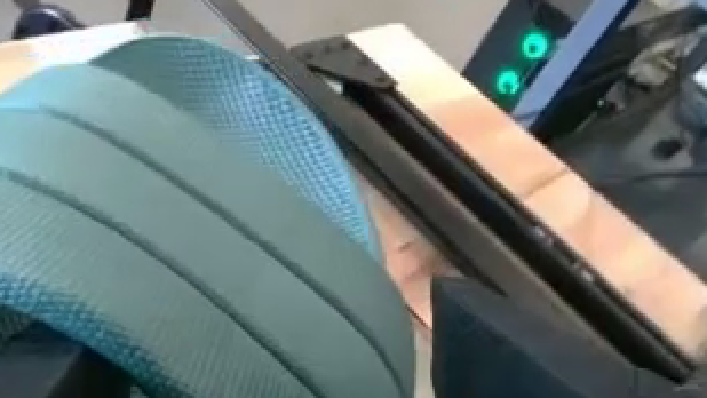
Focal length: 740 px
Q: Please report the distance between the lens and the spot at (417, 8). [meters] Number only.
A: 2.897
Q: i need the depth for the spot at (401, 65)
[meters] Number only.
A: 0.628
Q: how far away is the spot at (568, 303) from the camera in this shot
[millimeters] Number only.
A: 488
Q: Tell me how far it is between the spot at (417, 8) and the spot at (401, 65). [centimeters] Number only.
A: 236.0
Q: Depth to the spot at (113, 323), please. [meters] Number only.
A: 0.080
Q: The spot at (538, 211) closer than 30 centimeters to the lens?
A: No
